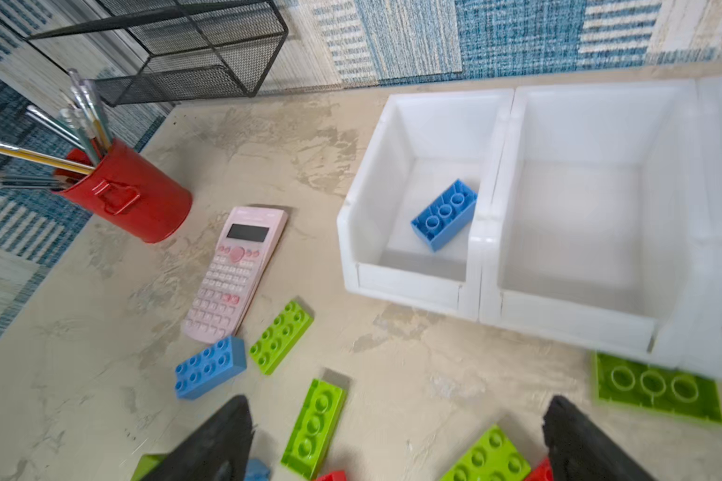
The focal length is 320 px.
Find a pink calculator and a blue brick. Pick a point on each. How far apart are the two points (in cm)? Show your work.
Pink calculator: at (252, 229), depth ≈ 38.1 cm
Blue brick: at (221, 361), depth ≈ 30.3 cm
Difference across the image ≈ 12.2 cm
Depth difference = 38.1 − 30.3 = 7.8 cm
Total distance = √(difference across the image² + depth difference²) = √(12.2² + 7.8²) = 14.5 cm
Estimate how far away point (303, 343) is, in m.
0.31
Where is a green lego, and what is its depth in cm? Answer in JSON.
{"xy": [649, 387], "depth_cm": 20.1}
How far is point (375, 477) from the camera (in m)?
0.24
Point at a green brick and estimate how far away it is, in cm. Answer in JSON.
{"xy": [489, 471], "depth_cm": 20.5}
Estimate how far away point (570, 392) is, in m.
0.23
